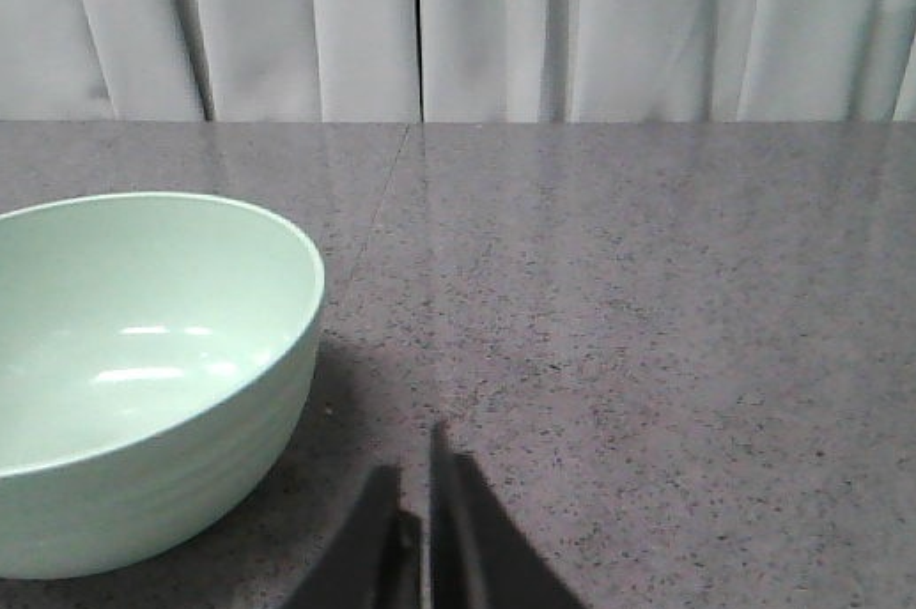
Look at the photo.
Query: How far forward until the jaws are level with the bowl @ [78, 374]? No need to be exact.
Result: The bowl @ [78, 374] is 28 centimetres ahead.
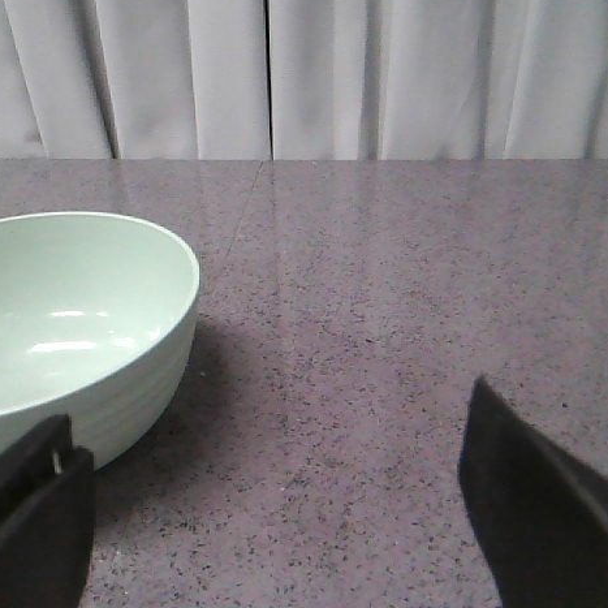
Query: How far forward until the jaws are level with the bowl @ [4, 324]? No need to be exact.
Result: The bowl @ [4, 324] is 29 centimetres ahead.
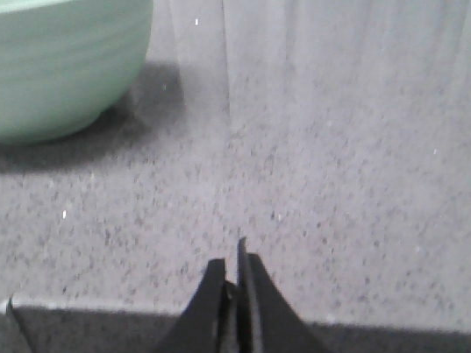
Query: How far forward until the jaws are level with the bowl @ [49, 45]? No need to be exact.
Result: The bowl @ [49, 45] is 14 centimetres ahead.
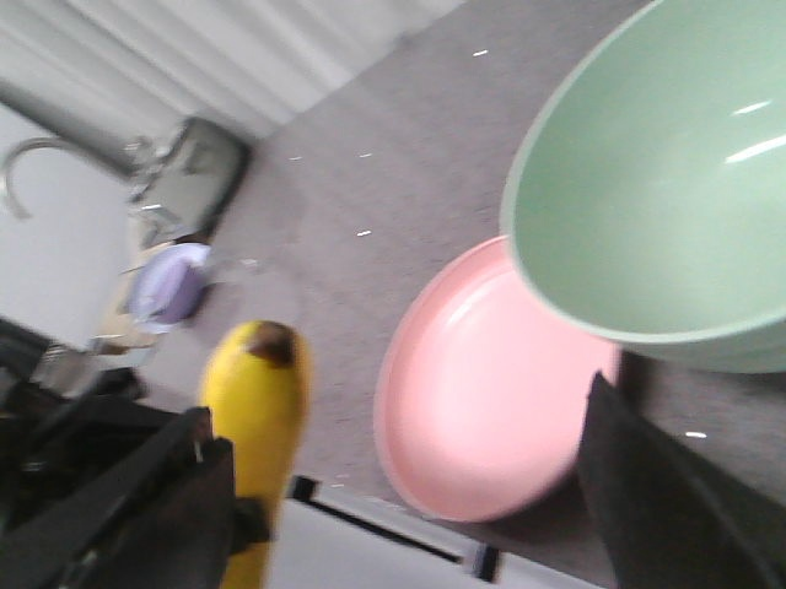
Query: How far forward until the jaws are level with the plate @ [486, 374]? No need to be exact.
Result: The plate @ [486, 374] is 26 centimetres ahead.
